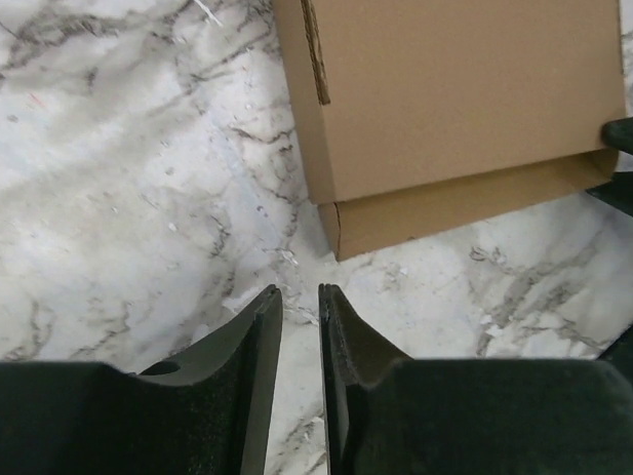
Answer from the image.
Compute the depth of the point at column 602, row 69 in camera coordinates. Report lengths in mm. 225
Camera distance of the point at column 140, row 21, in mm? 167
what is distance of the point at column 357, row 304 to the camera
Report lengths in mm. 211
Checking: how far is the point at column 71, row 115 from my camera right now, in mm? 159
